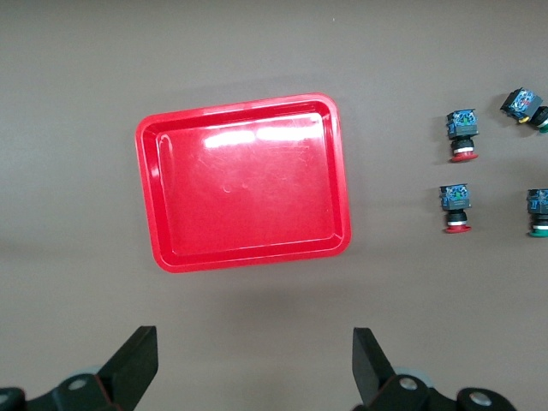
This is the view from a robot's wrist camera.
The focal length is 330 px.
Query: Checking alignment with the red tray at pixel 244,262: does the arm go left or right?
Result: left
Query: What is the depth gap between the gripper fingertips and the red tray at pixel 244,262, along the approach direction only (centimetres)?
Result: 38.2 cm
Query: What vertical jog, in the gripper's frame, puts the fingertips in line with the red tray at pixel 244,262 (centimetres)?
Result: down by 6.0 cm
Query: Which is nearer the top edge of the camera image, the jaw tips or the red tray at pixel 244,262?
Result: the red tray at pixel 244,262
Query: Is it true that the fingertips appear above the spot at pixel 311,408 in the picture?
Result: yes
